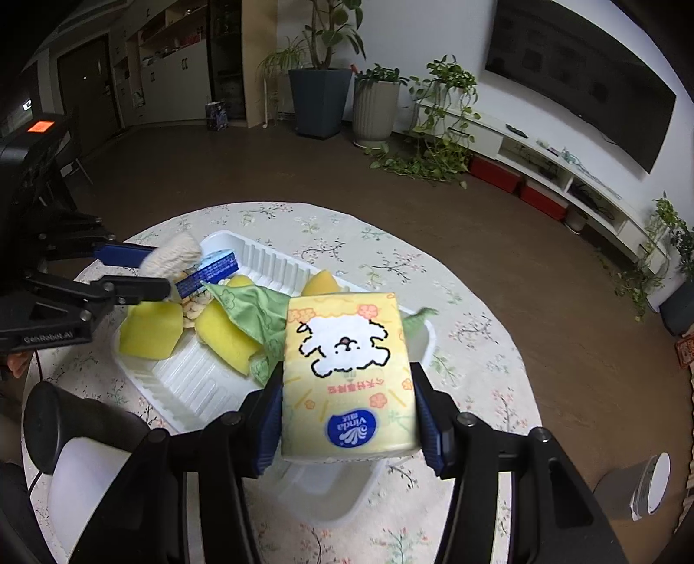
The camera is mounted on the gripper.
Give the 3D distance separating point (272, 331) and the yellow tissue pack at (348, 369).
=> About 87 millimetres
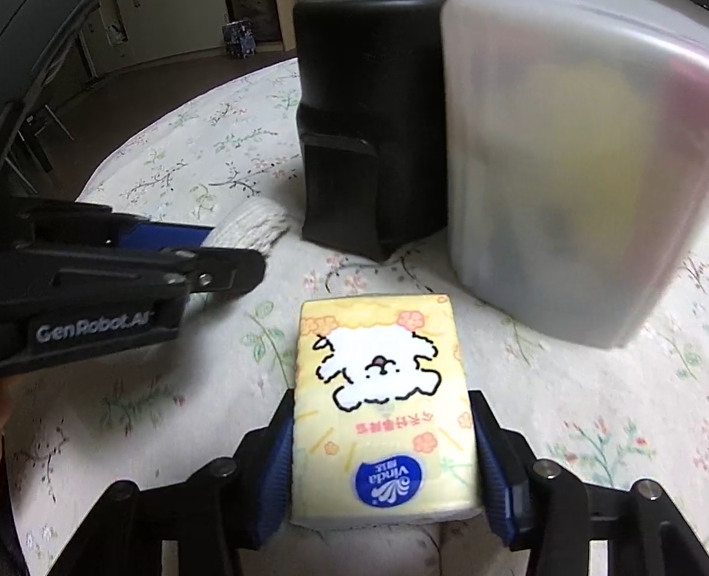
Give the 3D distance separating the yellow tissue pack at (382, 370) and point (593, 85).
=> About 101 millimetres
